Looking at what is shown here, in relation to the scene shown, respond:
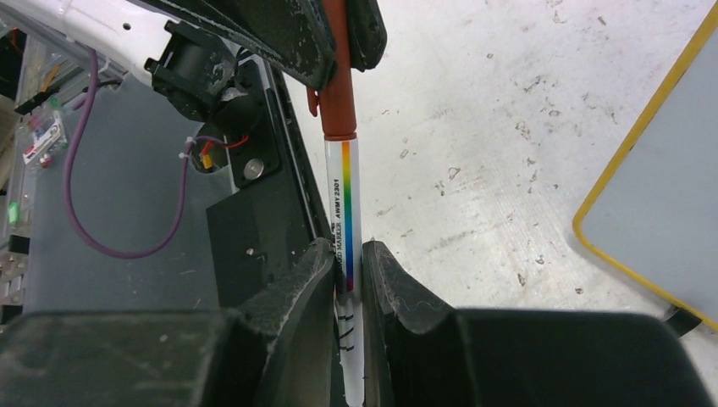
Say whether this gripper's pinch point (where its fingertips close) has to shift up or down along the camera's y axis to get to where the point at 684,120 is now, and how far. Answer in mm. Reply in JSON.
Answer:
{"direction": "up", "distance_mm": 62}

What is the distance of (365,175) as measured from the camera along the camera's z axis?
1.370ft

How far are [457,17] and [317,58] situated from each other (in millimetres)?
405

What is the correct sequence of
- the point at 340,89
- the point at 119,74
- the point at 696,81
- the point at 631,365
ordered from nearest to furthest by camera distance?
the point at 631,365, the point at 340,89, the point at 696,81, the point at 119,74

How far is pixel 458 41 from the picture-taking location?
42.7 cm

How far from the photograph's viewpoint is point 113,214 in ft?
1.85

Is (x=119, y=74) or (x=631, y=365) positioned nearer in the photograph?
(x=631, y=365)

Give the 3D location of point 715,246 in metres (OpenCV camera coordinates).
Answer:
(0.217, 0.026, 0.220)

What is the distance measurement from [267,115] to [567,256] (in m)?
0.39

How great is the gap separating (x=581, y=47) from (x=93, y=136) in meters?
0.76

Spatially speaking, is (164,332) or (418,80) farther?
(418,80)

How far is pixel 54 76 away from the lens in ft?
2.60

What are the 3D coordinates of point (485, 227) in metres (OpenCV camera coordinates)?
(0.123, 0.023, 0.348)

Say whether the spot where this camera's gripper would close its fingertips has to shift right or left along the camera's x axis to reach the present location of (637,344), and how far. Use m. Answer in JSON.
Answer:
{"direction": "right", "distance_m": 0.027}

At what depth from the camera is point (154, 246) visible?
507 millimetres

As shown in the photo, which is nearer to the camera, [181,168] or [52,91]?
[181,168]

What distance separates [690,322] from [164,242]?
551 mm

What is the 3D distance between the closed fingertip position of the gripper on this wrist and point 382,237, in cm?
23.8

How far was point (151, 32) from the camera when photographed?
0.36 meters

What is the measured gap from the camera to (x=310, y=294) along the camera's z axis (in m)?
0.09

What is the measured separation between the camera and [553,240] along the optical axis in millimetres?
322

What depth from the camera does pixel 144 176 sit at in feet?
1.85

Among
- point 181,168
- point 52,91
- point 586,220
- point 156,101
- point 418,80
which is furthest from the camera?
point 52,91

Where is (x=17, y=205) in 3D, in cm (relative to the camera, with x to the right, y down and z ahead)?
(-63.6, 0.5, 68.1)

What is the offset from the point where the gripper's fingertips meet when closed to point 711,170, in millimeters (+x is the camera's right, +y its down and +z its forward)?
(197, -36, 49)

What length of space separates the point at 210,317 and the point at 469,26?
474mm

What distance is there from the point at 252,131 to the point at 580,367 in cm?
50.3
